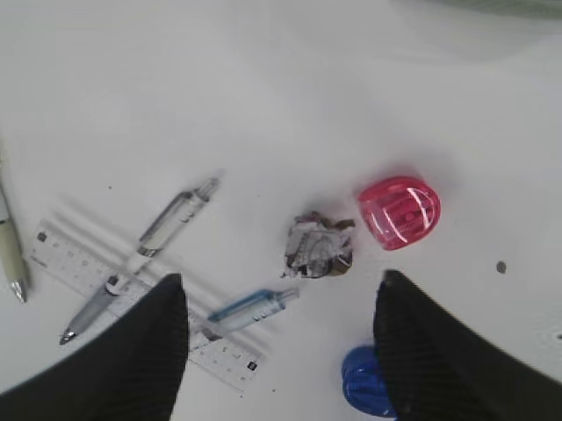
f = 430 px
Prompt: In the left-right direction, how far is the paper at <318, 246> from the fingers? In cm, please.
Response: 2.3 right

Prompt: What's the approach-axis offset to the paper at <318, 246> from the fingertips? In cm, please.
Response: 10.0

